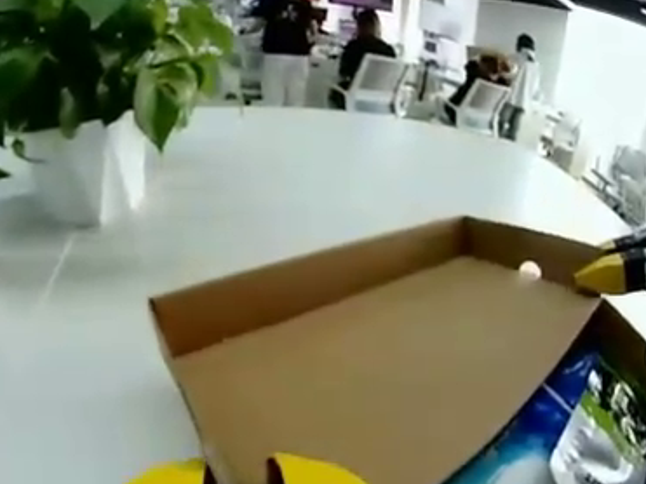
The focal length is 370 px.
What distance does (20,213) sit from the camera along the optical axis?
382 mm

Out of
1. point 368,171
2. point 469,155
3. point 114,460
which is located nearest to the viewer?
point 114,460

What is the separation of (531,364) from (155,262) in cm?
32.7

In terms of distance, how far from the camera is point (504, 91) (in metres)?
2.746

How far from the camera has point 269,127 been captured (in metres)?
0.768

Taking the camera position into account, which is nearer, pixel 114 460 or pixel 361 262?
pixel 114 460

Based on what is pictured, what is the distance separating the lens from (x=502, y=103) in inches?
112.87

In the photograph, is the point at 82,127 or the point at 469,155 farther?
the point at 469,155

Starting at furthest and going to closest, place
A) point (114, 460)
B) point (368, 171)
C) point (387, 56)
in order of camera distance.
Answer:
point (387, 56), point (368, 171), point (114, 460)

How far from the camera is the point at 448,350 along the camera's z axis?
19.4 cm

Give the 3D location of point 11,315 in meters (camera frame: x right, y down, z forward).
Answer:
(-0.275, 0.057, 0.238)

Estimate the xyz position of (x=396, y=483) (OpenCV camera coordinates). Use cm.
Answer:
(3.2, 8.7, 11.5)

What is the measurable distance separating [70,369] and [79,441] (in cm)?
6.4

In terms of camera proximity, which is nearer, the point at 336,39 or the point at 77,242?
the point at 77,242

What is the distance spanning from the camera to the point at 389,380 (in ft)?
0.568

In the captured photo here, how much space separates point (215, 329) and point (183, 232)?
8.15 inches

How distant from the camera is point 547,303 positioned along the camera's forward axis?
0.776 feet

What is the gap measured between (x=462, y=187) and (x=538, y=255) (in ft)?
1.268

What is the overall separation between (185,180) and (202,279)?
0.235 metres

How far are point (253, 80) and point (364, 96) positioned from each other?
34.07 inches

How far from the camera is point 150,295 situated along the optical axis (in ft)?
0.967

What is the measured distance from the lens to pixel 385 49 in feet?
7.846

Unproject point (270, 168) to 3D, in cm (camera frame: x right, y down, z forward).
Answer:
(-7.9, -11.7, 57.3)
